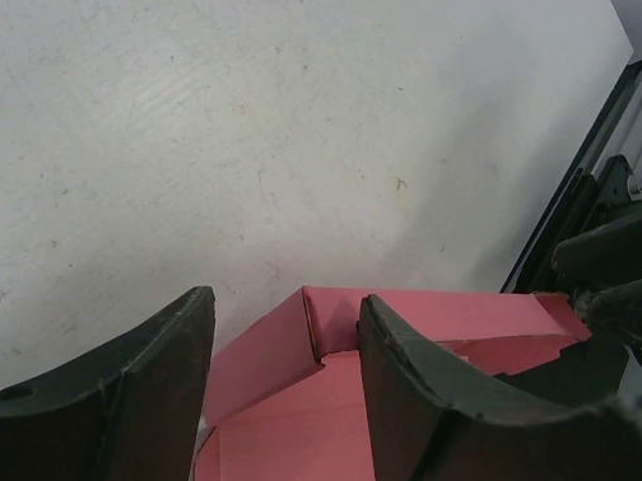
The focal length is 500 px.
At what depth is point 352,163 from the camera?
27.5cm

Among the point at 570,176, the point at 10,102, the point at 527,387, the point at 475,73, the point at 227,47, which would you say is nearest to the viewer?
the point at 10,102

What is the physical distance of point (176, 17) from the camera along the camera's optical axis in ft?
0.736

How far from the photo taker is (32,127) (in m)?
0.180

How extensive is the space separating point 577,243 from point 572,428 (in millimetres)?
250

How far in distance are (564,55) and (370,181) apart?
291 mm

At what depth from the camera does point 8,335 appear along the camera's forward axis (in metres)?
0.165

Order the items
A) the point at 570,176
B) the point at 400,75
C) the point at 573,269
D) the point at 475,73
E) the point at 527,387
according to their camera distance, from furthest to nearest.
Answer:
the point at 570,176, the point at 475,73, the point at 527,387, the point at 400,75, the point at 573,269

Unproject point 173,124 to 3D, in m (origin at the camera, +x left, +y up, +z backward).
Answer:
(0.064, 0.051, -0.215)

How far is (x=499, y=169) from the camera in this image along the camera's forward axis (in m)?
0.363

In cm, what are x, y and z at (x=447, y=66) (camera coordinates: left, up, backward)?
(-8.6, 11.8, -34.4)

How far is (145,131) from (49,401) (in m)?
0.161

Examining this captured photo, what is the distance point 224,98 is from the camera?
0.764 feet

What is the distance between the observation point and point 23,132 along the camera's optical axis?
0.585 ft

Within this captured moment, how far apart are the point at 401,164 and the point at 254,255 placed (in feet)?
0.387

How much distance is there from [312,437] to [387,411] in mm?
151

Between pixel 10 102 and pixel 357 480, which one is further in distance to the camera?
pixel 357 480

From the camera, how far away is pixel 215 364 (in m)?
0.200

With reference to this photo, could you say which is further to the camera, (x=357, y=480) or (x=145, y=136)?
(x=357, y=480)

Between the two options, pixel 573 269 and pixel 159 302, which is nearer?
pixel 159 302

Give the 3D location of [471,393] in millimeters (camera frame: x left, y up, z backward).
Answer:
(-23, -23, -76)

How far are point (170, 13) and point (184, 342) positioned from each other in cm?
17.2

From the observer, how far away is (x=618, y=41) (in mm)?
539
